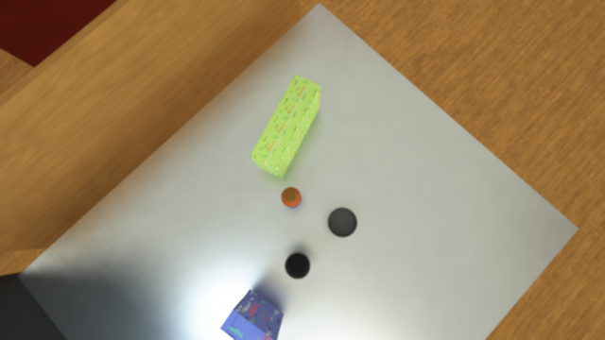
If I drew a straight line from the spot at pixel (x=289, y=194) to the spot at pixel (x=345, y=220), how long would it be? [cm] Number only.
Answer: 20
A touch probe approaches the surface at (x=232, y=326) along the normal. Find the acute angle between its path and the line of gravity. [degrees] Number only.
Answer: 0
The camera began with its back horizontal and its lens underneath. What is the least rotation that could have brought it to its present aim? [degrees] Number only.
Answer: 10
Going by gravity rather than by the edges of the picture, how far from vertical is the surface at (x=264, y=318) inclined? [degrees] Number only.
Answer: 0
